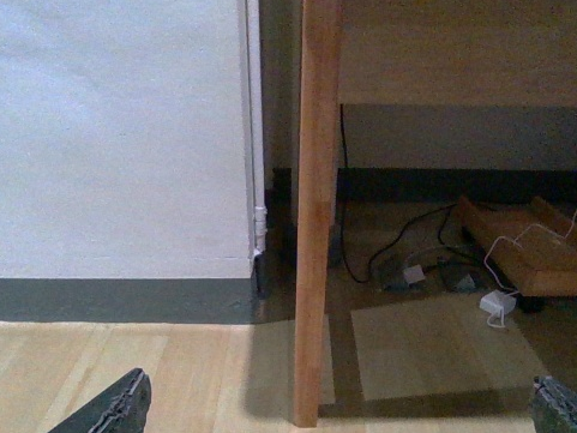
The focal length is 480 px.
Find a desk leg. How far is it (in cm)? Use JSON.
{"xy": [323, 18], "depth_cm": 49.2}
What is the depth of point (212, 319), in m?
0.981
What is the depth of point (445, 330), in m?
0.998
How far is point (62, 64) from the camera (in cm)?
74.6
